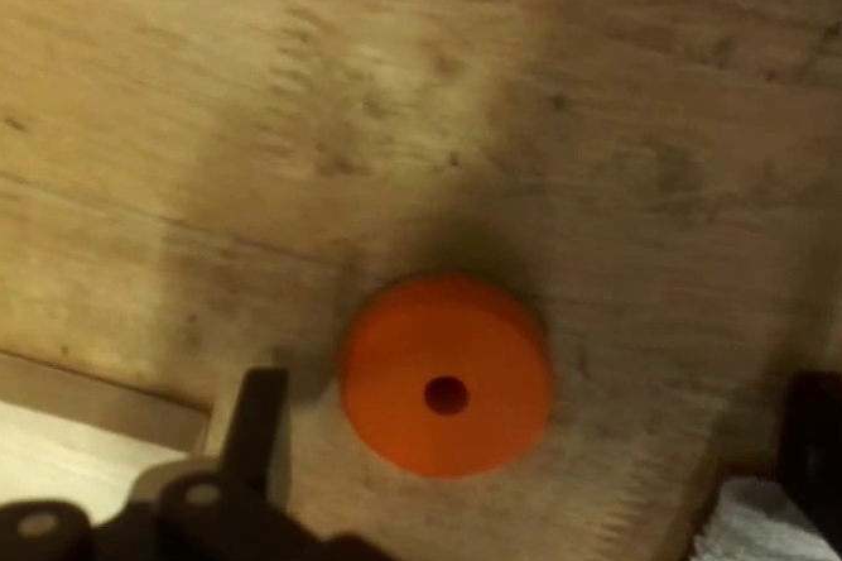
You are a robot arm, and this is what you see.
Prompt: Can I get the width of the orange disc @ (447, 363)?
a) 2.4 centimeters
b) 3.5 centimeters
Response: b

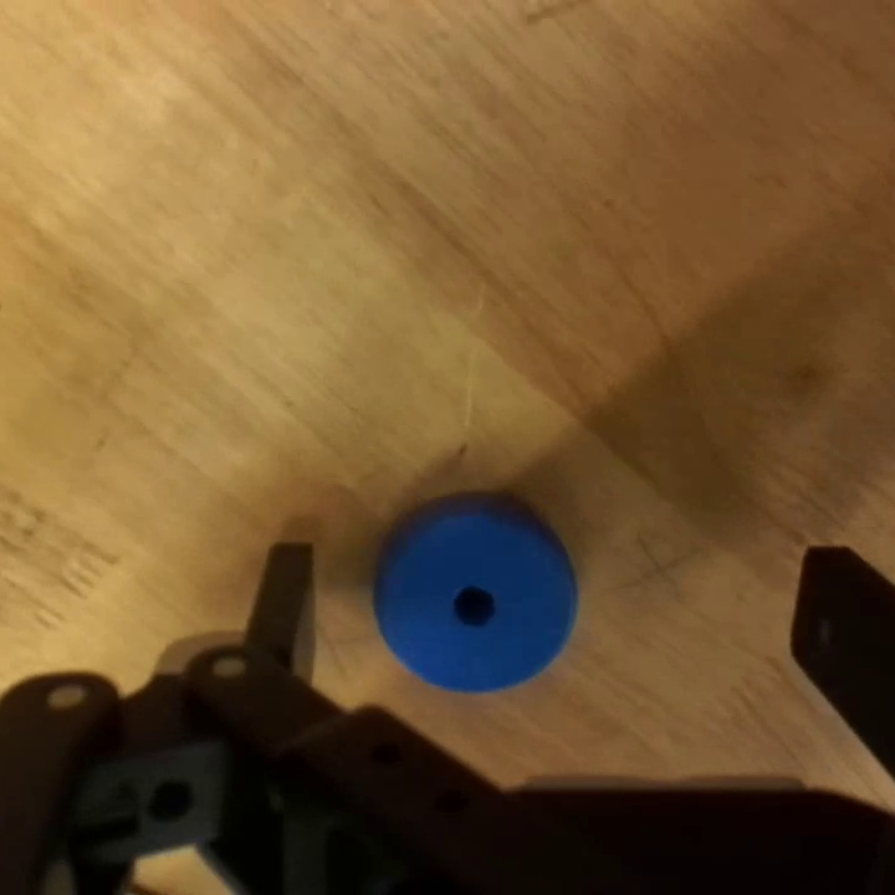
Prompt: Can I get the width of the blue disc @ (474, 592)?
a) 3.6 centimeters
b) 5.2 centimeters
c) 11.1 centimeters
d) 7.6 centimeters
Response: a

